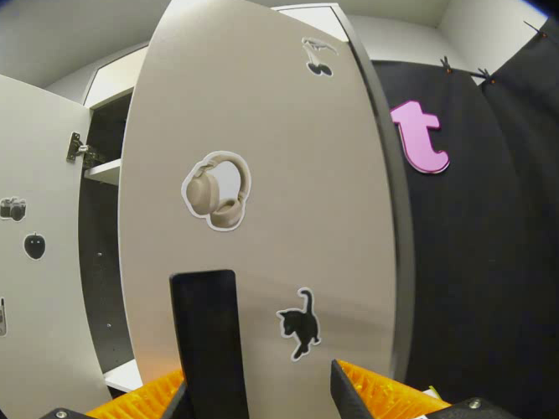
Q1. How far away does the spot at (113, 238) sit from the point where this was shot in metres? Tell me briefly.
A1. 0.502 m, roughly.

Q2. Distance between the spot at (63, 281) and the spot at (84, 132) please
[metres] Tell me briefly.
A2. My estimate is 0.334 m.

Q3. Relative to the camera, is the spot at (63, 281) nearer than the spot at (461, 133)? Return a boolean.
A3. True

